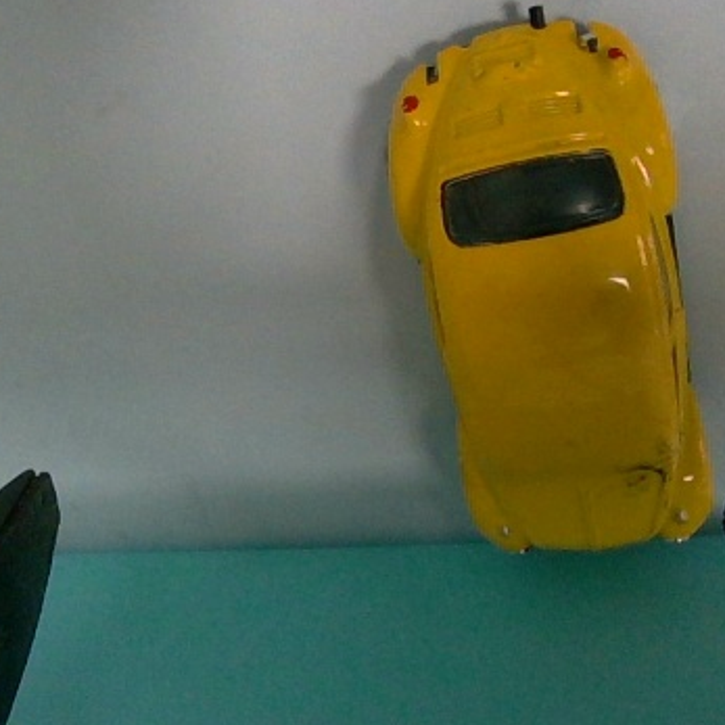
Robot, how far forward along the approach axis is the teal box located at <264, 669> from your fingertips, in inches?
1.2
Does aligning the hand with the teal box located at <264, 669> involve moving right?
no
